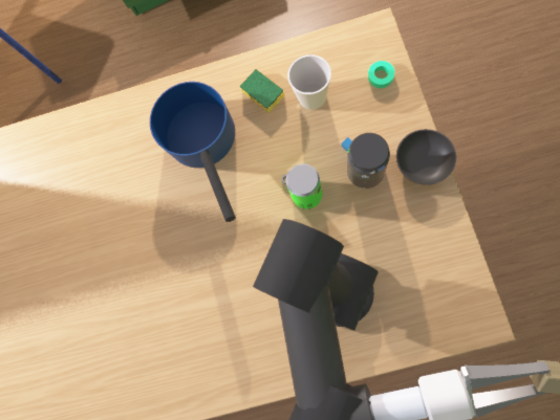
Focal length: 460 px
[request] the bowl located at <426, 156> further than 160 cm from cam
A: No B: Yes
[reply] A
[request] Depth of the jar located at <367, 159> from the viewer?
A: 146 cm B: 87 cm C: 31 cm D: 52 cm
[reply] B
[request] Camera-to-sponge located at <262, 90> range?
A: 193 cm B: 105 cm C: 31 cm D: 57 cm
[reply] B
[request] Are the camera and the surface at <555, 370> separated by more than 150 cm?
A: No B: Yes
[reply] A
[request] Let me know the depth of the surface at <189, 57>.
A: 384 cm B: 203 cm
[reply] B
[request] Report the point-to-point distance between the surface at <90, 319> and the sponge located at <262, 90>.
A: 43 cm B: 20 cm C: 63 cm D: 29 cm
[reply] C
